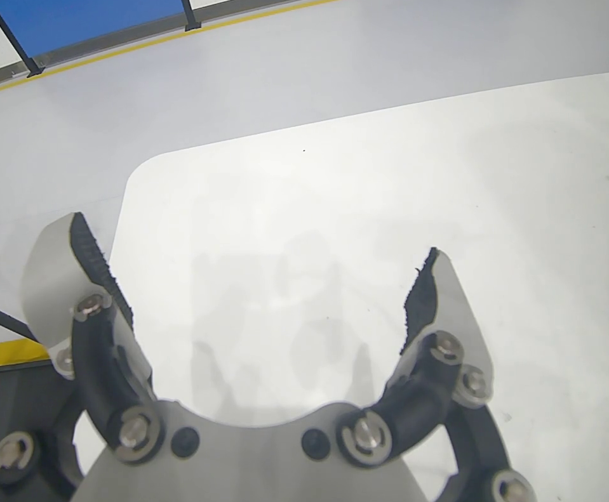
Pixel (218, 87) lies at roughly 1.80 m from the camera.
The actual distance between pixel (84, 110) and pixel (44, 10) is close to 1.19 m.
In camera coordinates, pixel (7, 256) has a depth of 1.15 m.
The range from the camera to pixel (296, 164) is 0.37 m.
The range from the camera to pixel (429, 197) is 0.33 m.
